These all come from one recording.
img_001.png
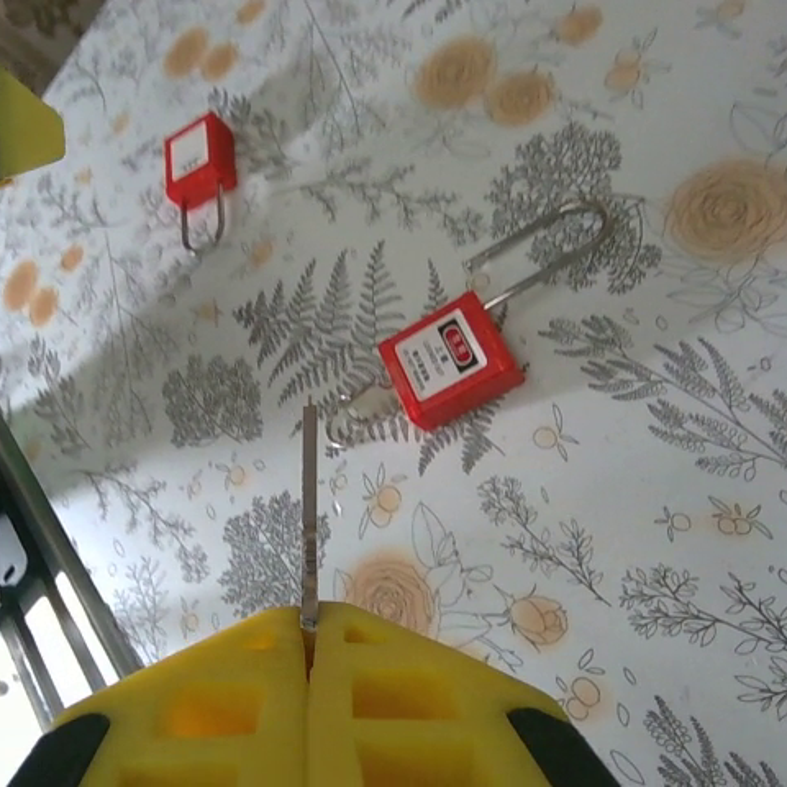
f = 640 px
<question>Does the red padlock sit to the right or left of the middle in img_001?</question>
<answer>left</answer>
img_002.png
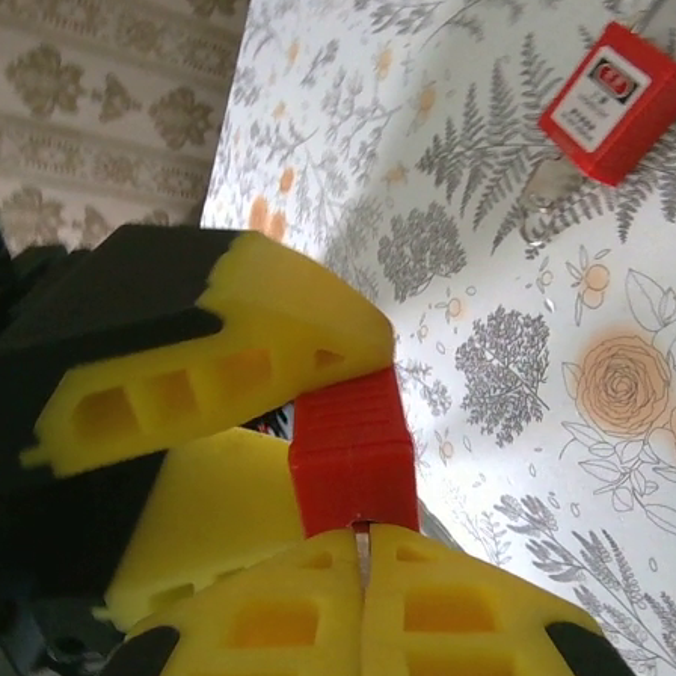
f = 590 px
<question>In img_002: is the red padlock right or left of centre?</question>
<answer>right</answer>
